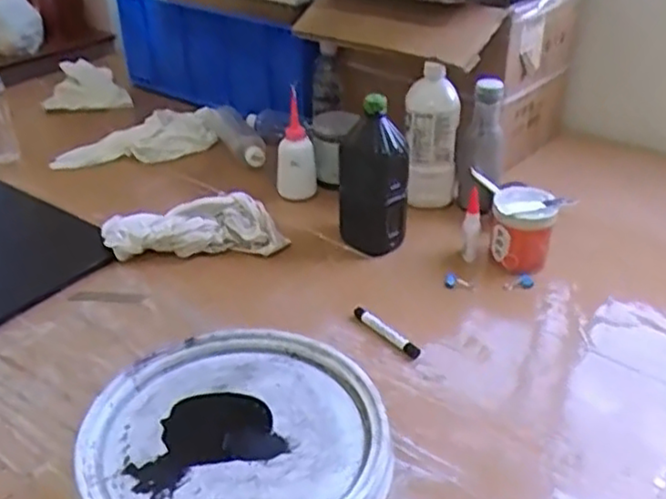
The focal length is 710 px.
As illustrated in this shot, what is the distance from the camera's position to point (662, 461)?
2.336ft

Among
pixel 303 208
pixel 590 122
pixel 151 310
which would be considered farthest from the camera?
pixel 590 122

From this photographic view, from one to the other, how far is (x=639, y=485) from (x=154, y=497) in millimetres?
462

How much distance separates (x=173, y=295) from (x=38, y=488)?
33.9 cm

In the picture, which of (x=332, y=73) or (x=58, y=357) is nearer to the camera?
(x=58, y=357)

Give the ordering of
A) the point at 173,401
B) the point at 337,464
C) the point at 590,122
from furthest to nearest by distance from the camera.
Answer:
the point at 590,122 → the point at 173,401 → the point at 337,464

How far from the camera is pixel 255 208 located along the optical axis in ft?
3.46

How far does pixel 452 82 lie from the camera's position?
103.5cm

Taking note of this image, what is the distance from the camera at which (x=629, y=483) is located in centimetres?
69.0

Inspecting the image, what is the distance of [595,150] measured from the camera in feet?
4.59

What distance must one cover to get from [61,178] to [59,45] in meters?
0.48

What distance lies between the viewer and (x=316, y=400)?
0.75 meters

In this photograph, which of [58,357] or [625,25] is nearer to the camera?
[58,357]

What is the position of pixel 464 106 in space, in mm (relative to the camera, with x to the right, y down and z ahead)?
(193, -210, 1045)

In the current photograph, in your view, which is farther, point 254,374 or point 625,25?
point 625,25

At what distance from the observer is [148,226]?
1.01 meters

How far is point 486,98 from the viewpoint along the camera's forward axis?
1.03 m

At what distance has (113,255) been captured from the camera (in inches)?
39.71

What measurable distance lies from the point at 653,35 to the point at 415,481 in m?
1.07

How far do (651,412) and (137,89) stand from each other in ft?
3.86

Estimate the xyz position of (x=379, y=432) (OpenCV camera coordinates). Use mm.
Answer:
(45, 179, 692)

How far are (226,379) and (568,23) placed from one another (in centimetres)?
84.8

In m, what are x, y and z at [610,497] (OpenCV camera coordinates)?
(0.265, 0.237, 0.677)
